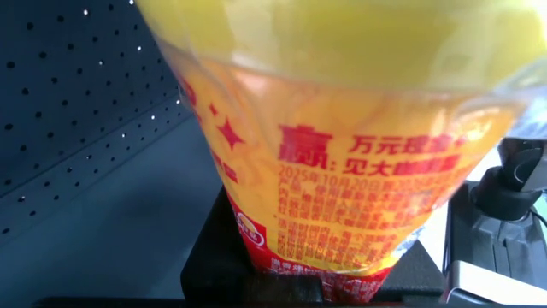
<question>For this image, determine the depth of pixel (28, 234). No need to be exact. Write numbers in words.</question>
<answer>ten inches</answer>
<question>Estimate the depth separation of pixel (520, 243) relative to pixel (86, 224). No need to be exact. Write numbers in words.</question>
<answer>six inches</answer>
<question>What is the depth value of pixel (14, 245)? No need to be exact. Write numbers in words.</question>
<answer>ten inches</answer>
